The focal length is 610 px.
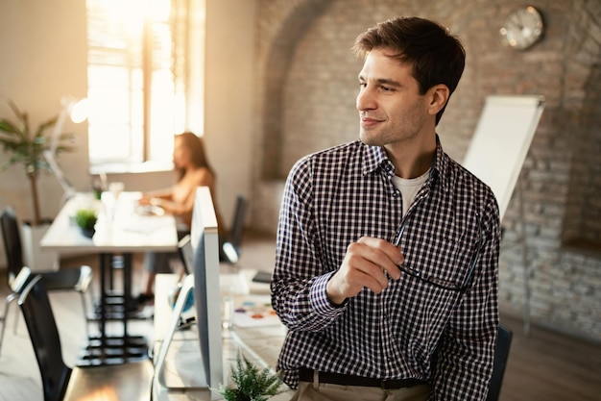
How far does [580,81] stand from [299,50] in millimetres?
3530

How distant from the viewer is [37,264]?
5.09 meters

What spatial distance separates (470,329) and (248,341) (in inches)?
32.9

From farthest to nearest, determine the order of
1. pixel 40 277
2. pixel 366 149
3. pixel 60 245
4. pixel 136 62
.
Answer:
pixel 136 62
pixel 60 245
pixel 40 277
pixel 366 149

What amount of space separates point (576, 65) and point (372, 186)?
367cm

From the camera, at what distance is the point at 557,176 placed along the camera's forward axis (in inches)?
183

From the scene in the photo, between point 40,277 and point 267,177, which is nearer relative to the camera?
point 40,277

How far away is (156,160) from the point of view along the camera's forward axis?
6.86 metres

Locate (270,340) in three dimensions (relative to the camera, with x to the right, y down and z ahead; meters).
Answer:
(-0.10, 0.48, 2.09)

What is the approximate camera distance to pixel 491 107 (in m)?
4.74

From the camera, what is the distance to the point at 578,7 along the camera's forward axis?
4406 millimetres

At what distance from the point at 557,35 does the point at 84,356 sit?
399 centimetres

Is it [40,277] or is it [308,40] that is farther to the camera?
[308,40]

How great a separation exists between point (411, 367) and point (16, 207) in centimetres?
489

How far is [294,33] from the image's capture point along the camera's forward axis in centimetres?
702

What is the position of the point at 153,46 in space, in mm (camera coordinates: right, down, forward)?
(-1605, -1673, 6629)

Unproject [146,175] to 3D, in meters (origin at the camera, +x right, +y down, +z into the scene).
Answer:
(-1.62, -0.26, 6.41)

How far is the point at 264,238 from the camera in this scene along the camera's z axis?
704 centimetres

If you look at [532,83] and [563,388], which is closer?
[563,388]

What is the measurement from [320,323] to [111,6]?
5.74 meters

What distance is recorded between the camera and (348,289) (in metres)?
1.22

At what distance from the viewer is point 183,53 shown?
22.6 feet

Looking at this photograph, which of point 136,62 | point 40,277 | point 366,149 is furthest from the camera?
point 136,62
